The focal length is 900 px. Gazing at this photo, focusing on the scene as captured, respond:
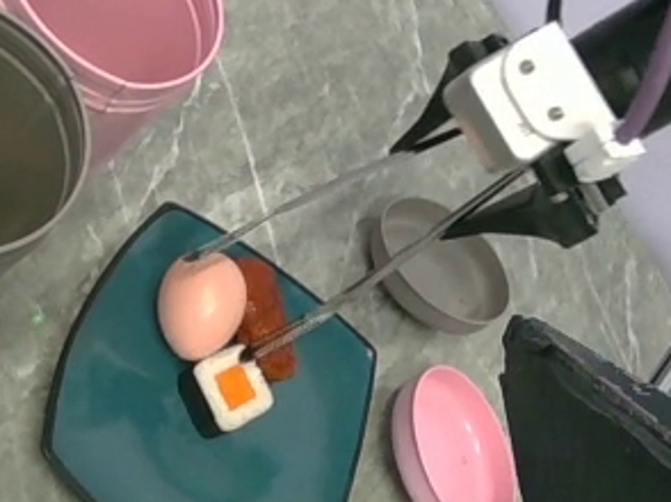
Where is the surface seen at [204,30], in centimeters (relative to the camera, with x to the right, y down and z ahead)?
(-6.0, -10.1, 40.5)

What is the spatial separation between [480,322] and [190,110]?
0.809ft

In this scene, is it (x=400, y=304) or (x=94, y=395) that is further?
(x=400, y=304)

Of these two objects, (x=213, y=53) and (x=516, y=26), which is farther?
(x=516, y=26)

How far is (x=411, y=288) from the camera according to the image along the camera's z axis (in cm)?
59.7

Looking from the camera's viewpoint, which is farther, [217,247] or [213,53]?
[217,247]

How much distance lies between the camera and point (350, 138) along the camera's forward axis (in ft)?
2.197

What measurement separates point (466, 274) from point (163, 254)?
0.869 ft

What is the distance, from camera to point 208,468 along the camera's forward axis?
1.551 ft

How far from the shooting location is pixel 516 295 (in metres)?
0.733

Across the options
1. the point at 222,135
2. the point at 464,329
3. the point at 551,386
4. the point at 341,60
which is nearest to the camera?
the point at 551,386

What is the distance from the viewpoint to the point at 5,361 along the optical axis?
435mm

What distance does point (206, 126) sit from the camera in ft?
1.902

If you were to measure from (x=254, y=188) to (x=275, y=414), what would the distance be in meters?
0.155

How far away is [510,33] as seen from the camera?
892 millimetres

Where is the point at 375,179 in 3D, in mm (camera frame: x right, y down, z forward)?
(29, -54, 671)

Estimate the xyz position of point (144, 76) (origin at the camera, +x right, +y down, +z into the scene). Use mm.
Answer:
(-95, -87, 440)

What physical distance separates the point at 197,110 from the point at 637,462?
0.511m

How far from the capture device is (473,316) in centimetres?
65.3

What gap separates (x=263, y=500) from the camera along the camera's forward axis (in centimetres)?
48.6

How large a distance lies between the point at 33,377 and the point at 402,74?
0.423 m

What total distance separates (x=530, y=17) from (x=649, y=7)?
1.861ft

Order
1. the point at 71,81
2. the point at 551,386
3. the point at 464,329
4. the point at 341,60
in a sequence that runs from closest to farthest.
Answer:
1. the point at 551,386
2. the point at 71,81
3. the point at 464,329
4. the point at 341,60
